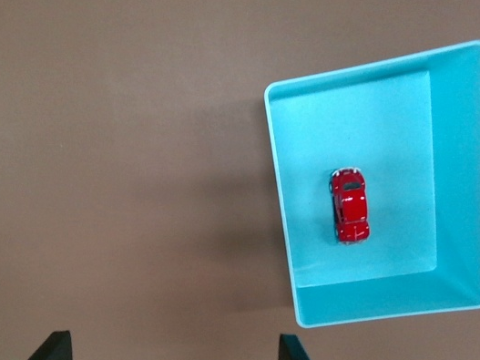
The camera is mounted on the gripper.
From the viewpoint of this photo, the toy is 494 mm away.
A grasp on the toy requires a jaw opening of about 43 mm.
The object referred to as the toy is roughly 105 mm long.
